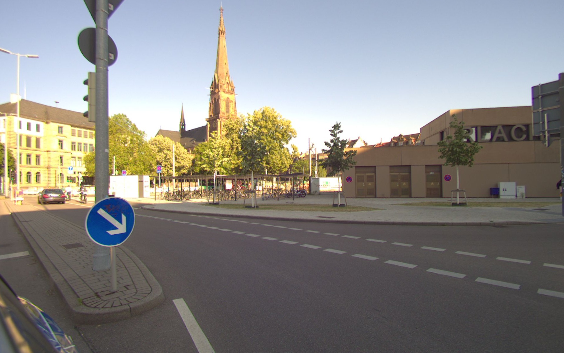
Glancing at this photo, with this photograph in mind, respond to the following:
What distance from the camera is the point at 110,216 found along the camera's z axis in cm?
1545

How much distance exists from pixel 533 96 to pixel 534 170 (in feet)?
44.7

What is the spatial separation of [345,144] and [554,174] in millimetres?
18324

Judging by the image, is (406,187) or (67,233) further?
(406,187)

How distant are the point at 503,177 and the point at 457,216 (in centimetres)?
1658

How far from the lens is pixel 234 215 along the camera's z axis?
13970mm

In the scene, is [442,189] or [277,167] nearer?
[442,189]

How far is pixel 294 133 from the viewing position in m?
72.6

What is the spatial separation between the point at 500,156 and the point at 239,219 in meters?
23.9

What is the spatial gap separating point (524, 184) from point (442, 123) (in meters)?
8.01

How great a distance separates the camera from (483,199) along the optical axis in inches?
950

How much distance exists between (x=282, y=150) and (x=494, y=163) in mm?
54466

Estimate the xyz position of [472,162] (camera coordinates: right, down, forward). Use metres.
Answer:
(12.51, -0.82, 18.78)

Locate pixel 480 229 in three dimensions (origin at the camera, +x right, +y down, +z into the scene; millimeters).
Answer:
(6673, 1717, 9647)

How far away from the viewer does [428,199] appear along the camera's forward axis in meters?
25.0

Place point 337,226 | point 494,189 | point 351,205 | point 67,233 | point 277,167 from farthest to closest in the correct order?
1. point 277,167
2. point 494,189
3. point 351,205
4. point 337,226
5. point 67,233

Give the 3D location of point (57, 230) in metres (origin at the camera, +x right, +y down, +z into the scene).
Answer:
(-6.86, 1.66, 9.13)

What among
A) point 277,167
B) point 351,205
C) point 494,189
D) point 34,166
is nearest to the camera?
point 351,205

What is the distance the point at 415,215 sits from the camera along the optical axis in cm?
1359

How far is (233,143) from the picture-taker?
7582cm

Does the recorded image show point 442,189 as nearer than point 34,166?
Yes

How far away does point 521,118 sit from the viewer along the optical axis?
24431 millimetres

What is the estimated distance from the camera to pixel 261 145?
63.6 ft
